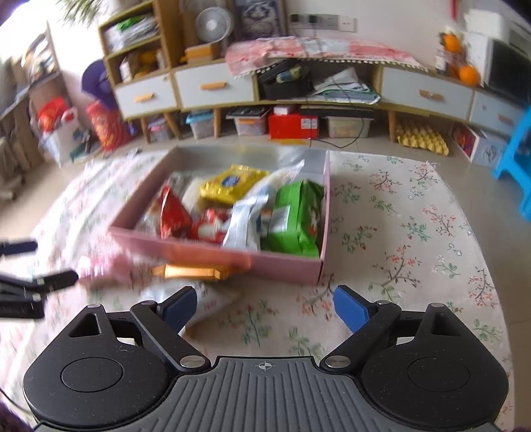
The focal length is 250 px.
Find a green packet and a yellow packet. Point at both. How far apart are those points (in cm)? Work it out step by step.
Green packet: at (295, 216), depth ≈ 24.2 cm
Yellow packet: at (227, 188), depth ≈ 30.7 cm
Difference across the image ≈ 8.7 cm
Depth difference = 30.7 − 24.2 = 6.5 cm
Straight-line distance = √(difference across the image² + depth difference²) = √(8.7² + 6.5²) = 10.9 cm
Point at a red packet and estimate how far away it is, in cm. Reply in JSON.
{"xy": [176, 221], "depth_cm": 25.9}
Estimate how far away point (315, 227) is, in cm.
24.9
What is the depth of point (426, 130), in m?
1.047
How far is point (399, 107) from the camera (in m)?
0.880
